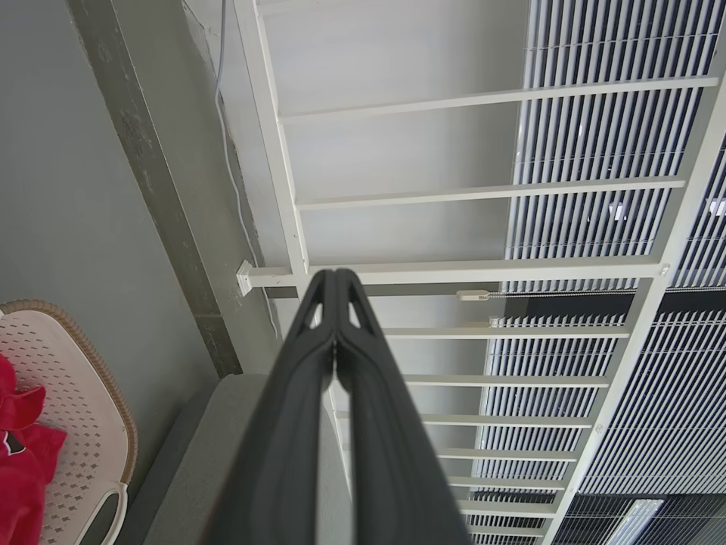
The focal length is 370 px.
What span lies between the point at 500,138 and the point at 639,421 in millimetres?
1024

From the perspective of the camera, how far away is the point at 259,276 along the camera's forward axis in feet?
3.106

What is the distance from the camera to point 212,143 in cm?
82.2

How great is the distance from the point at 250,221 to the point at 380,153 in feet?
1.346

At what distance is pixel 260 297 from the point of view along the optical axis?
3.602 ft

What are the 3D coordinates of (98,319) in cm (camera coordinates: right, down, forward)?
(-43.2, 7.7, 55.9)

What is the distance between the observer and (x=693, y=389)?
1184 mm

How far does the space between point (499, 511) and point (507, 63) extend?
1.467 m

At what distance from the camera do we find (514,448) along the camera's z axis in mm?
1316

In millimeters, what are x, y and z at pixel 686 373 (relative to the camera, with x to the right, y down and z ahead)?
(934, 293, 1151)

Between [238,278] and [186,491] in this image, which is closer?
[186,491]

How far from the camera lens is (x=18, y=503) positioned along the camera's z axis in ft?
1.146

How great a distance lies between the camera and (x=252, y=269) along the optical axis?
971 millimetres

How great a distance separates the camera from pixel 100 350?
1.843 ft

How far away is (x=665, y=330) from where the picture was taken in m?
1.070

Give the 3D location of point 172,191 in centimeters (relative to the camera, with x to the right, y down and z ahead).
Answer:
(-36.5, -15.6, 66.8)

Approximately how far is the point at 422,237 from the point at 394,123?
34.6cm

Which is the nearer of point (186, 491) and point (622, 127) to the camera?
point (186, 491)

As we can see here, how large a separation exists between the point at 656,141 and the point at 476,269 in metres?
0.432

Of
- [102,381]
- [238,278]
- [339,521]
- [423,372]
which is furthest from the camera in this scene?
[423,372]

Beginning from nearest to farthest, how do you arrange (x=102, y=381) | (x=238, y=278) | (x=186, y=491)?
(x=102, y=381), (x=186, y=491), (x=238, y=278)

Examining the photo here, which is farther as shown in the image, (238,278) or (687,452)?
(687,452)

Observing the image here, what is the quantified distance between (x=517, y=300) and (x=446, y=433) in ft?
1.835
